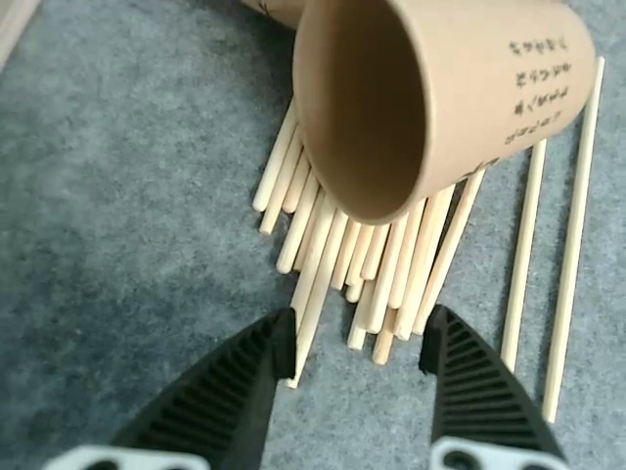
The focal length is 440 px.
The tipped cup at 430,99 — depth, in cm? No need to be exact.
Estimated at 11 centimetres.
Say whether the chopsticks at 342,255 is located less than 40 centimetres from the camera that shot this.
Yes.
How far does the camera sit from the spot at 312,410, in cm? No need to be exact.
Close to 15 centimetres.
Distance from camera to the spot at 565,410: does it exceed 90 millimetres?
Yes.
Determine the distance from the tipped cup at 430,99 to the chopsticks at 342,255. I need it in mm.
Roughly 73 millimetres.
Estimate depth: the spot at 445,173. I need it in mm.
Maybe 129 millimetres.
